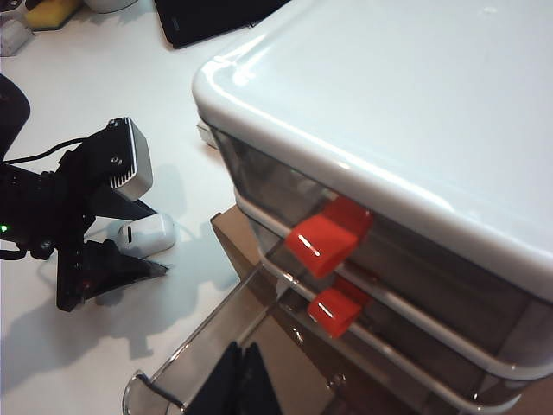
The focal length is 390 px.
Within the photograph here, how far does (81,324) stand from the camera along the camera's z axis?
0.370 metres

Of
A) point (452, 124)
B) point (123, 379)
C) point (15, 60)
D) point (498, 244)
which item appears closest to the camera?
point (498, 244)

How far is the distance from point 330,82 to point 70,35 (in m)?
0.852

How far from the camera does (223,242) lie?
30.8cm

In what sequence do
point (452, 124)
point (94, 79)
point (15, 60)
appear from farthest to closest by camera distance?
point (15, 60), point (94, 79), point (452, 124)

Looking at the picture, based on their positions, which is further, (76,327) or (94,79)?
(94,79)

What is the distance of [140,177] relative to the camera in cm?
29.0

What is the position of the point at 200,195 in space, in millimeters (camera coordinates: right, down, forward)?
(-92, -12, 449)

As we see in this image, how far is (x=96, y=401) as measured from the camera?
1.058ft

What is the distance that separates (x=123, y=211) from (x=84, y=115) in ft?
0.955

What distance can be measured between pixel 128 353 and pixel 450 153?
335 millimetres

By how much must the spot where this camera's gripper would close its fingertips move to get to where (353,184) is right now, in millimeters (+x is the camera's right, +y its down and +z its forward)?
(27, -43, 4)

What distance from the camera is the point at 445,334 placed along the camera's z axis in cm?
12.1

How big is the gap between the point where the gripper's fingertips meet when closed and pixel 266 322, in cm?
25.3

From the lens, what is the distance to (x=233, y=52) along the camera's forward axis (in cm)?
13.6

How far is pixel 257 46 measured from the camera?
0.449 ft

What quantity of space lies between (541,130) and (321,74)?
0.062 metres

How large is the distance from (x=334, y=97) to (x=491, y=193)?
51 millimetres

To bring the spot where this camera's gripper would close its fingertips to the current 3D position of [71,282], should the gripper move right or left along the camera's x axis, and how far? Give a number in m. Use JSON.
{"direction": "left", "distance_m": 0.148}

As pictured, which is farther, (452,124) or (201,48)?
(201,48)

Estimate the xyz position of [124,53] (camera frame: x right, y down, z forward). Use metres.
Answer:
(-0.277, -0.270, 0.698)

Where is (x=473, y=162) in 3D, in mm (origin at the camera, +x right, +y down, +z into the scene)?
(45, -10, 93)

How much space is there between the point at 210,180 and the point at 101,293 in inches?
6.76

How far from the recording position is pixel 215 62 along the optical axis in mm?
134

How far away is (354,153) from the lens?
0.327 ft

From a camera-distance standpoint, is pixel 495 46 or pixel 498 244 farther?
pixel 495 46

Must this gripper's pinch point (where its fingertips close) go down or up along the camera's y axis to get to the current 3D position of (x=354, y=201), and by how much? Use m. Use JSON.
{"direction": "up", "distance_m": 0.038}
